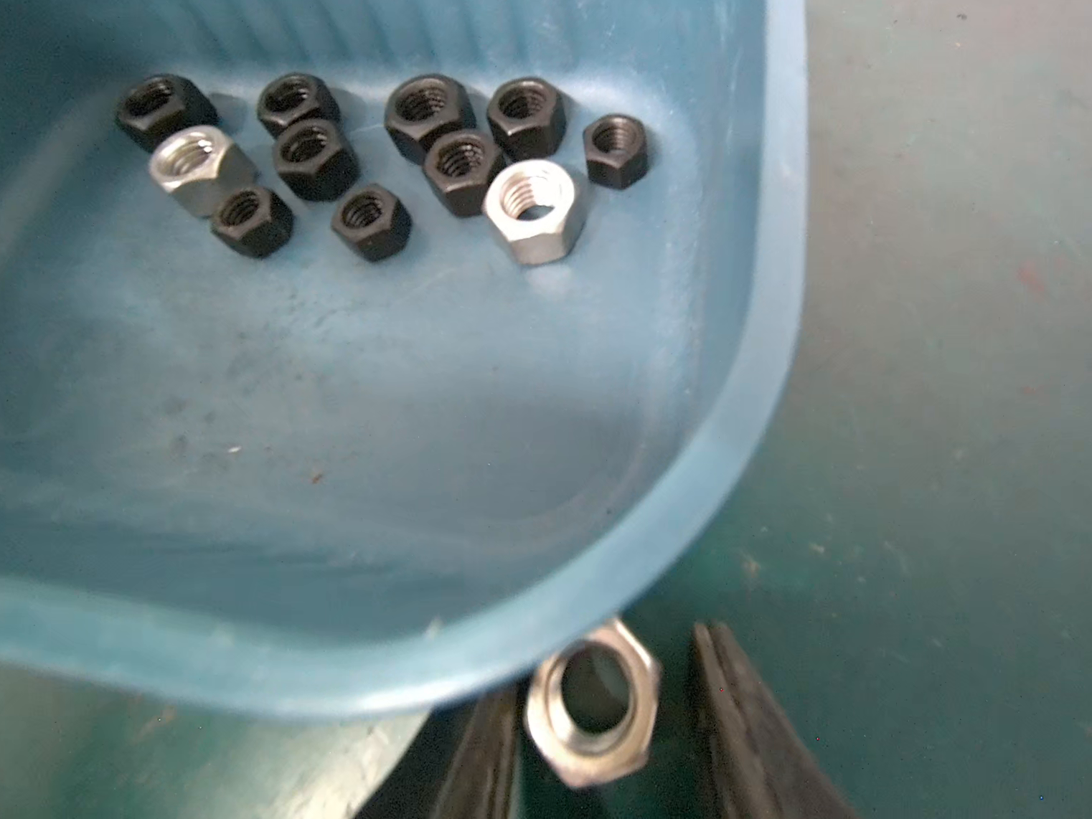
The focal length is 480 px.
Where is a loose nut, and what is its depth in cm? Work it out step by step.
Position in the image: (592, 759)
Edge pixels: (537, 751), (660, 670)
Size in the image = sqrt((660 - 537)^2 + (751 - 670)^2) = 147 px
Physical size ≈ 2.5 cm
Distance from the camera = focal length * physical size / size in the image = 480 * 2.5 / 147 = 8.2 cm
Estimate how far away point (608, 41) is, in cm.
15.3
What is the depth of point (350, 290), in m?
0.145
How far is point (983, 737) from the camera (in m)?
0.092
